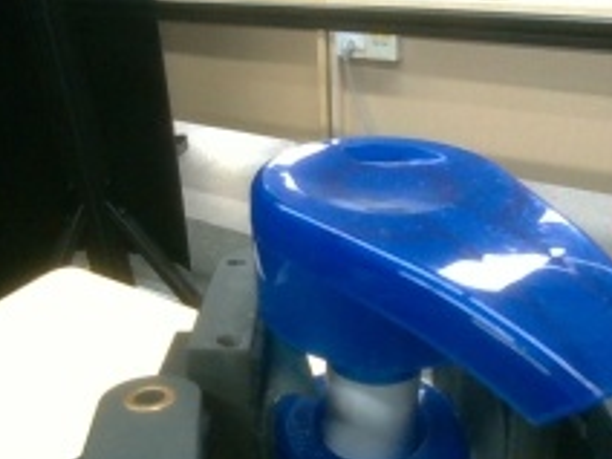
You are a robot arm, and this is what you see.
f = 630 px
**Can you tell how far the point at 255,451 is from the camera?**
Depth: 7.7 cm.

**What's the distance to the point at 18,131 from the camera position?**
Roughly 142.3 cm from the viewpoint.

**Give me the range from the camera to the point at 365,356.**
Approximately 7.0 cm.

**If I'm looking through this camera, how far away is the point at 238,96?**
Close to 187.2 cm.

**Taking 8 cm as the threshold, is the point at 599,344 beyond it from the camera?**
no

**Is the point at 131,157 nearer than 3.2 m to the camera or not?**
yes

